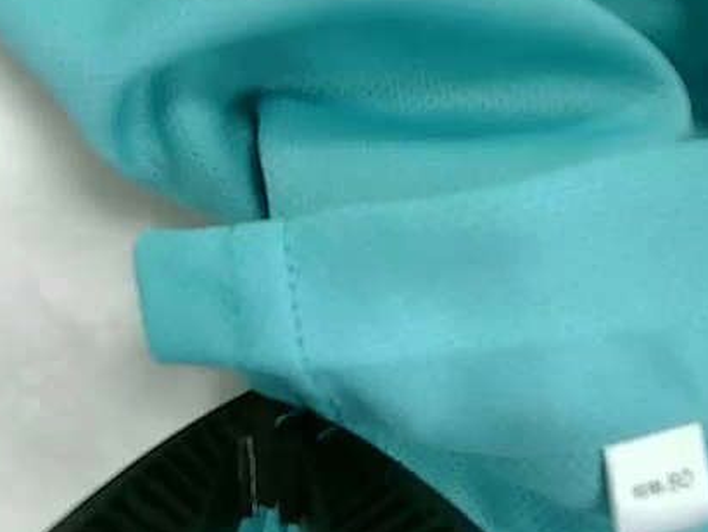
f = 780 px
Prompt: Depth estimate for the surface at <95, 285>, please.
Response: 14.6 cm

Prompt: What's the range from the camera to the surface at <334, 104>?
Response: 12.8 cm

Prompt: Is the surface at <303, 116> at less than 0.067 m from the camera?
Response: no

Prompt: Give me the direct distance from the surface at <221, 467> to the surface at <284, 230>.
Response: 3.5 cm

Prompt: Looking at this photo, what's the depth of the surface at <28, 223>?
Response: 14.2 cm

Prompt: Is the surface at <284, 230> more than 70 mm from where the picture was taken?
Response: yes

